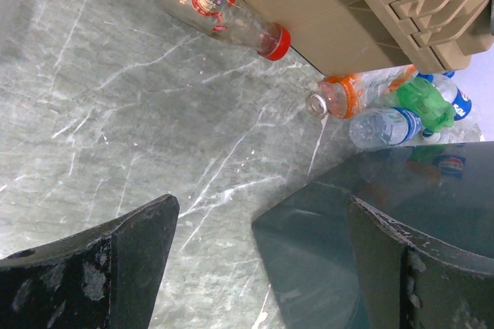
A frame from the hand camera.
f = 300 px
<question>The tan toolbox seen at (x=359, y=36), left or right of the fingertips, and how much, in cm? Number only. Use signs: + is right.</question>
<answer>9.8</answer>
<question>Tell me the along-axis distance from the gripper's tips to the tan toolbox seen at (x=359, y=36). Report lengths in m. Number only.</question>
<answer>0.232</answer>
